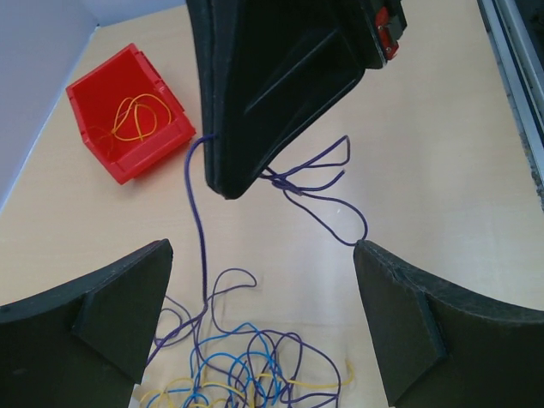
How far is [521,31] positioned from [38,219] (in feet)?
2.179

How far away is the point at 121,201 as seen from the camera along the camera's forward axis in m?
0.453

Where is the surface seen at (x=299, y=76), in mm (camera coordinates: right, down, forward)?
(11, -53, 139)

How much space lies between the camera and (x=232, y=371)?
0.992ft

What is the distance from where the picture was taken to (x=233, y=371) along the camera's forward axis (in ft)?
0.990

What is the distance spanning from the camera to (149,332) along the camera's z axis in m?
0.125

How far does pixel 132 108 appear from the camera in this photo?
0.526 metres

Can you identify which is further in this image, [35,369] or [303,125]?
[303,125]

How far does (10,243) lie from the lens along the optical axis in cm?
48.2

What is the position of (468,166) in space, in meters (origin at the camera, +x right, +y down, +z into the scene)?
(0.195, -0.037, 0.329)

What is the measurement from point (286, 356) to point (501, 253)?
0.679ft

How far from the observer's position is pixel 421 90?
39.1cm

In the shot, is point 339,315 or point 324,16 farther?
point 339,315

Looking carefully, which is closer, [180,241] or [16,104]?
[180,241]

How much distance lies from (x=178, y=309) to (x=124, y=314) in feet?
0.855

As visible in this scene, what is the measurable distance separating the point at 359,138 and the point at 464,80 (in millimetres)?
136

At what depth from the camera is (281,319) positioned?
1.027ft

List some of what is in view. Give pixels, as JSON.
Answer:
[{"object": "orange-yellow wire", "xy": [136, 115]}]
